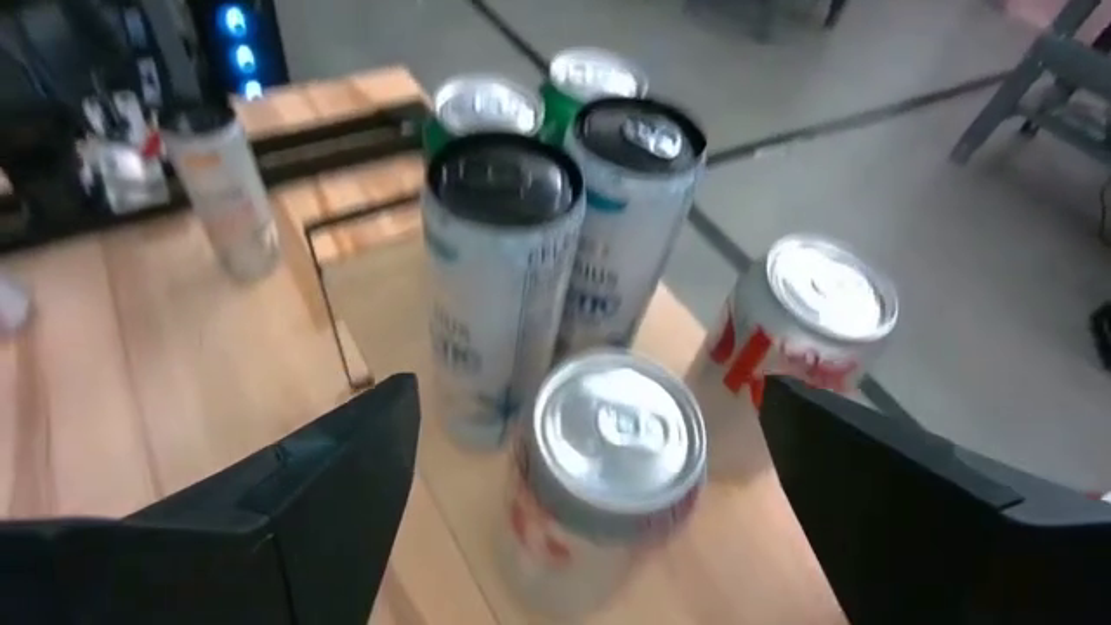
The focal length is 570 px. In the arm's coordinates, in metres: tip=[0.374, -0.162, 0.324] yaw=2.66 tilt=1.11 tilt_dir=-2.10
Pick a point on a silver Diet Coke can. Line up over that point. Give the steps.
Silver Diet Coke can: pixel (608, 474)
Going straight down, the gripper lands at: (563, 545)
Gap right in the image ≈ 0.011 m
Gap up in the image ≈ 0.015 m
Image right, in the arm's axes = (cos(yaw), sin(yaw)) = (cos(2.66), sin(2.66)) = (-0.886, 0.463)
Image up, in the arm's axes = (-sin(yaw), cos(yaw)) = (-0.463, -0.886)
Move = gap right * image right + gap up * image up = 0.011 * (-0.886, 0.463) + 0.015 * (-0.463, -0.886) = (-0.017, -0.008) m
New position = tip + move = (0.374, -0.162) + (-0.017, -0.008) = (0.357, -0.170) m
Length of the move = sqrt((-0.017)^2 + (-0.008)^2) = 0.019 m
Already lined up (within 0.02 m)? 0.019 < 0.02, so yes
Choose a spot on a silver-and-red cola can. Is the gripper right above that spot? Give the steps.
Silver-and-red cola can: pixel (804, 328)
Going straight down, the gripper lands at: (563, 545)
Gap right in the image ≈ 0.092 m
Gap up in the image ≈ 0.080 m
Image right, in the arm's axes = (cos(yaw), sin(yaw)) = (cos(2.66), sin(2.66)) = (-0.886, 0.463)
Image up, in the arm's axes = (-sin(yaw), cos(yaw)) = (-0.463, -0.886)
Move = gap right * image right + gap up * image up = 0.092 * (-0.886, 0.463) + 0.080 * (-0.463, -0.886) = (-0.119, -0.028) m
New position = tip + move = (0.374, -0.162) + (-0.119, -0.028) = (0.255, -0.190) m
Length of the move = sqrt((-0.119)^2 + (-0.028)^2) = 0.122 m
Lined up (within 0.02 m)? 0.122 >= 0.02, so no
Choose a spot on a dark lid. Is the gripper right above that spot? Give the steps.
Dark lid: pixel (504, 179)
Going straight down, the gripper lands at: (563, 545)
Gap right in the image ≈ -0.025 m
Gap up in the image ≈ 0.098 m
Image right, in the arm's axes = (cos(yaw), sin(yaw)) = (cos(2.66), sin(2.66)) = (-0.886, 0.463)
Image up, in the arm's axes = (-sin(yaw), cos(yaw)) = (-0.463, -0.886)
Move = gap right * image right + gap up * image up = -0.025 * (-0.886, 0.463) + 0.098 * (-0.463, -0.886) = (-0.023, -0.098) m
New position = tip + move = (0.374, -0.162) + (-0.023, -0.098) = (0.351, -0.260) m
Length of the move = sqrt((-0.023)^2 + (-0.098)^2) = 0.101 m
Lined up (within 0.02 m)? 0.101 >= 0.02, so no
